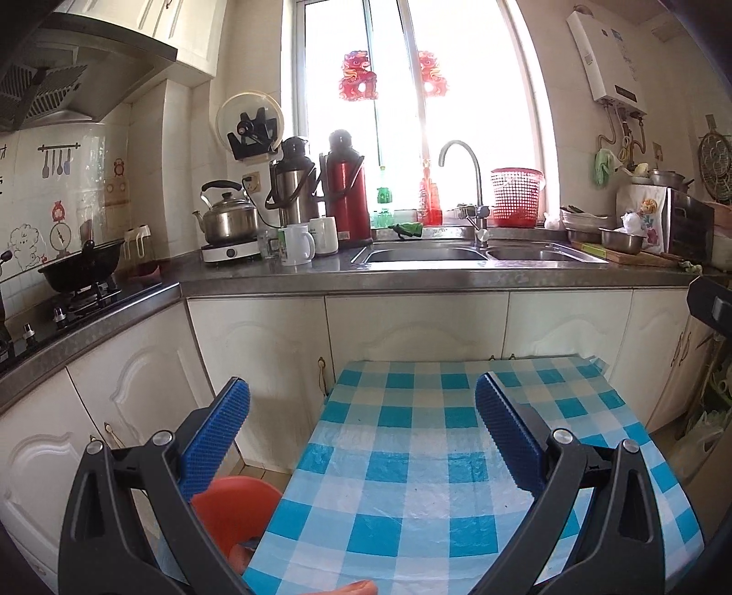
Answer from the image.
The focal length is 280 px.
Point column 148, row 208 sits 32.8 in from the camera.
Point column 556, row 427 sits 13.8 in from the camera.
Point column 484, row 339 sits 23.1 in from the camera.
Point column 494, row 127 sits 38.5 in from the camera.
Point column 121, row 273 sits 31.2 in from the camera.
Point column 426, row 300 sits 22.7 in from the camera.
